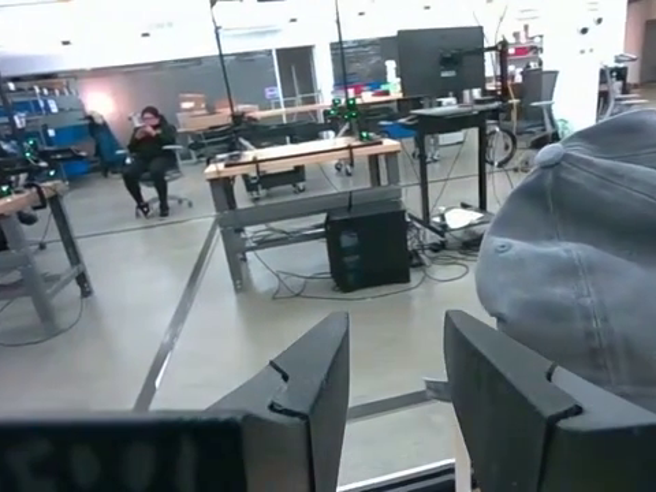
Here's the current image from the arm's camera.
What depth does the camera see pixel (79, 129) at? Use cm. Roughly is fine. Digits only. 434
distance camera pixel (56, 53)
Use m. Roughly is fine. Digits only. 4.18
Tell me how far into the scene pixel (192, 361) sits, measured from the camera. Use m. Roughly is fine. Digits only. 2.02
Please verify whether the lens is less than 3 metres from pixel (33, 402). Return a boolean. true
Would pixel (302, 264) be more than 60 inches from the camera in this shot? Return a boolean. true
